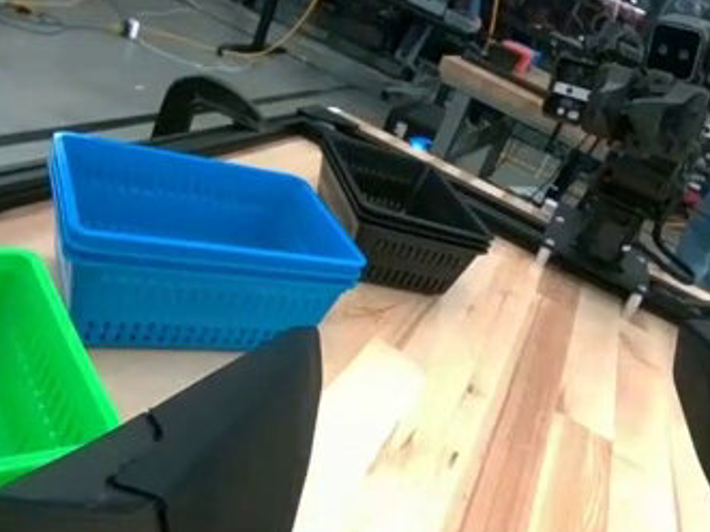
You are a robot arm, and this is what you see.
Query: Of the surface at <378, 417> and the surface at <633, 447>, which has the smaller depth? Return JSON.
Result: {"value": "surface at <378, 417>"}
Query: how much deeper in the frame is the surface at <513, 447> than the surface at <166, 427>
(in m) Return JSON.
Result: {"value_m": 0.345}
Query: Hey, which is nearer the camera, the surface at <550, 312> or the surface at <348, 41>? Return JSON.
Result: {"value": "surface at <550, 312>"}
